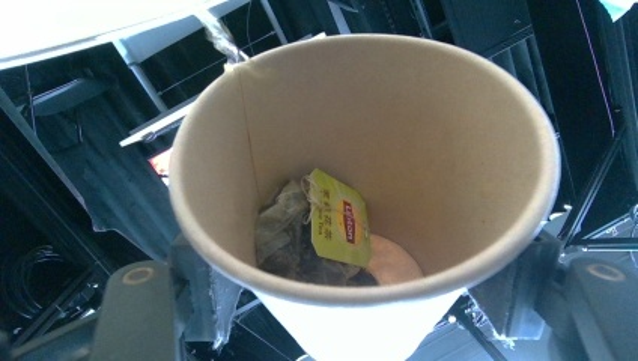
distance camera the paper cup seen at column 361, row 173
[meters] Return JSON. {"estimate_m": 0.13}
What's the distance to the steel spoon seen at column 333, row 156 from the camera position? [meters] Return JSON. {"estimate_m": null}
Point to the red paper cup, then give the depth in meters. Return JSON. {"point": null, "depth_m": null}
